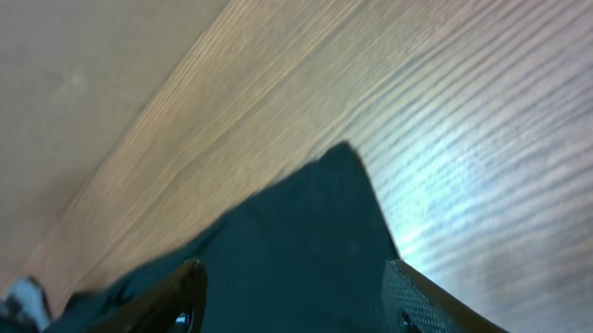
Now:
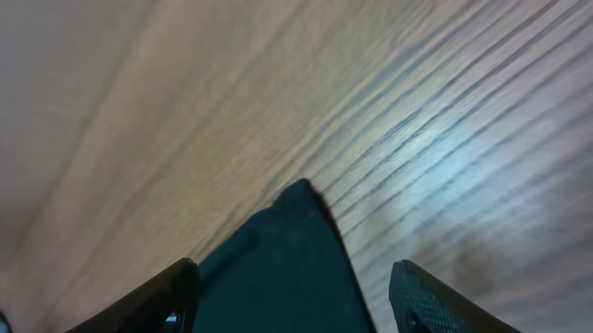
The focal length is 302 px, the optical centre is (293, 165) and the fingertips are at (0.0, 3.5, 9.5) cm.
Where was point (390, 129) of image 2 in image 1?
[403, 106]
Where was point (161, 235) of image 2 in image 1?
[216, 192]
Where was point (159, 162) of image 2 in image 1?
[216, 135]
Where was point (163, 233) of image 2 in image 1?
[218, 190]
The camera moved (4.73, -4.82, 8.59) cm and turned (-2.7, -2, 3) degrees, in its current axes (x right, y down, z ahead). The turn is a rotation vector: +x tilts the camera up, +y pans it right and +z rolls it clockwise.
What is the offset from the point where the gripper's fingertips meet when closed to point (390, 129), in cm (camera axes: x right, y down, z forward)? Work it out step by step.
In image 1: (403, 106)
Lens distortion: small
Without the rotation = (403, 106) rotated by (2.7, 2, -3) degrees = (413, 84)
Parallax in y = 84 − 129 = -45 px
Pixels from centre = 84 − 165 = -81 px
Depth = (focal length × move down − pixels from centre × move ahead) ÷ parallax = (302 × (-4.82) − (-81) × 8.59) ÷ (-45) = (-1455.64 − (-695.79)) ÷ (-45) = -759.85 ÷ (-45) = 16.9 cm
Right of the camera = (x − centre x) × depth ÷ focal length = (390 − 293) × 16.9 ÷ 302 = 5.4 cm
Down from the camera = (y − centre y) × depth ÷ focal length = (129 − 165) × 16.9 ÷ 302 = -2.0 cm
Offset = (right, down, depth) − fingertips = (5.4, -2.0, 16.9) − (0.0, 3.5, 9.5) = (5.4, -5.5, 7.4) cm
Would the fingertips close on that exact spot? no
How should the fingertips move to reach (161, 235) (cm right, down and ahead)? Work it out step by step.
In image 1: (216, 192)
Lens distortion: small
Without the rotation = (216, 192) rotated by (2.7, 2, -3) degrees = (228, 181)
Parallax in x = 228 − 161 = 67 px
Pixels from centre = 228 − 293 = -65 px
Depth = (focal length × move right − pixels from centre × move ahead) ÷ parallax = (302 × 4.73 − (-65) × 8.59) ÷ 67 = (1428.46 − (-558.35)) ÷ 67 = 1986.81 ÷ 67 = 29.7 cm
Right of the camera ≈ -13.1 cm
Down from the camera ≈ 7.0 cm
Offset = (right, down, depth) − fingertips = (-13.1, 7.0, 29.7) − (0.0, 3.5, 9.5) = (-13.1, 3.5, 20.2) cm
Would the fingertips close on that exact spot? no
